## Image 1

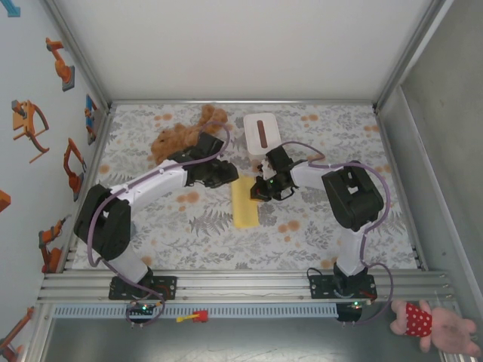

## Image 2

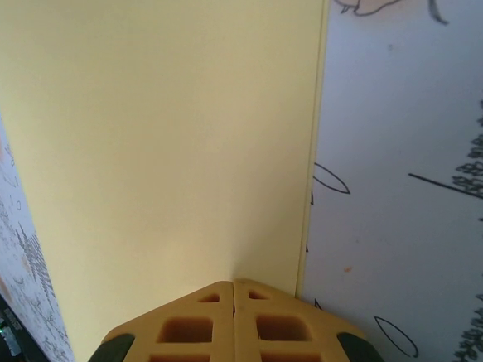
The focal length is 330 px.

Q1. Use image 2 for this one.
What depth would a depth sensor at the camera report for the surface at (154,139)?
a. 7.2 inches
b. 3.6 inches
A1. b

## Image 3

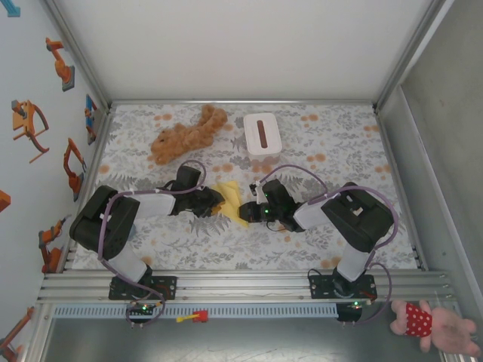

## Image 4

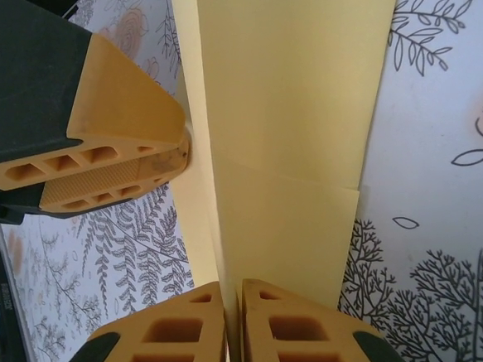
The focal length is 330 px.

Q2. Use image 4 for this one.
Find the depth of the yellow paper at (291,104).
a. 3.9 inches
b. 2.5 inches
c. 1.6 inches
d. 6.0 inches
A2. a

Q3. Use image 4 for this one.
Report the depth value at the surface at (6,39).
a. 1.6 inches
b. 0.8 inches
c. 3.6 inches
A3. c

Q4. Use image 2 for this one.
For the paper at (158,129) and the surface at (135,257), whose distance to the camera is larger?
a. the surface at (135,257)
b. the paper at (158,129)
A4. a

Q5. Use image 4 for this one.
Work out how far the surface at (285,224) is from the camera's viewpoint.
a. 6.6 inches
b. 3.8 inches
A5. b

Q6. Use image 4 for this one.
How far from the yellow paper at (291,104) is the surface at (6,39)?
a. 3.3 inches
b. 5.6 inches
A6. a

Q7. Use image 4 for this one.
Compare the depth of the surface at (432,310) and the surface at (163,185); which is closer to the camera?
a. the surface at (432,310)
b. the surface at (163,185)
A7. a

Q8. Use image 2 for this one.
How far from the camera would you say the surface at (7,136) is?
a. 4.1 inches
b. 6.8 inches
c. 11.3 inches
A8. b

